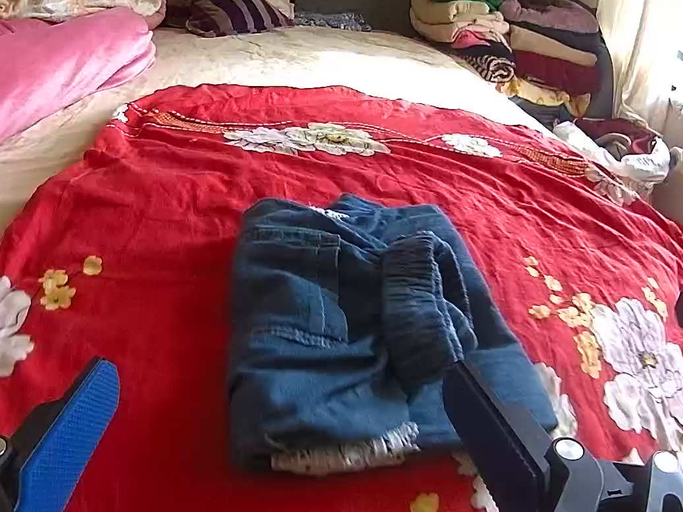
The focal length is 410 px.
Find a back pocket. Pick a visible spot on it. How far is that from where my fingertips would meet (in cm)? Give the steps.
Where the fingertips would meet: at (281, 357), depth ≈ 13.1 cm
Back pocket: at (286, 271), depth ≈ 25.1 cm
Ahead = object depth - fingertip depth = 25.1 - 13.1 = 12.0 cm
Right of the fingertips ≈ 0.3 cm
Down from the fingertips ≈ -2.3 cm
Total distance = sqrt(ahead^2 + right^2 + down^2) = sqrt(12.0^2 + 0.3^2 + (-2.3)^2) = 12.2 cm
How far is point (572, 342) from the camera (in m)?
0.25
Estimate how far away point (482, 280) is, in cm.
26.8
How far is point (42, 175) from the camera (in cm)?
42.1
